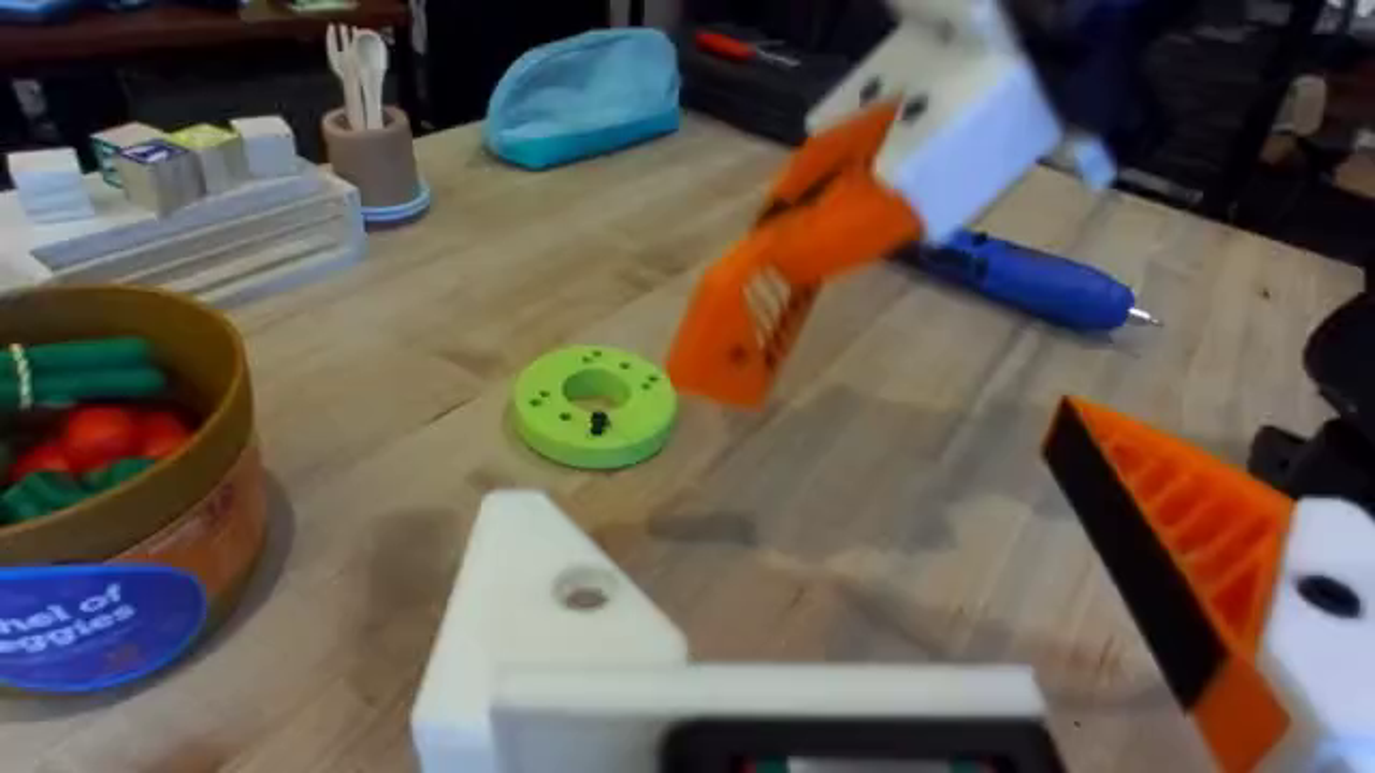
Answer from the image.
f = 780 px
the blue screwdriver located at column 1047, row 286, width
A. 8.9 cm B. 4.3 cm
B. 4.3 cm

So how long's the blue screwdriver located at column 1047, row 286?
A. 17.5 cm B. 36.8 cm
A. 17.5 cm

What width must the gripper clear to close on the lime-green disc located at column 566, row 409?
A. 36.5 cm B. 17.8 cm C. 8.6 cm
C. 8.6 cm

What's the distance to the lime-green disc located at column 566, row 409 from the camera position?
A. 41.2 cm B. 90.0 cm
A. 41.2 cm

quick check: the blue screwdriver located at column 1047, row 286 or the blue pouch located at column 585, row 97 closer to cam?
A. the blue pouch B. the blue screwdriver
B. the blue screwdriver

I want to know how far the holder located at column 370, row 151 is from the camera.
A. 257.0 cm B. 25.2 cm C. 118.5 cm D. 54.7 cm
D. 54.7 cm

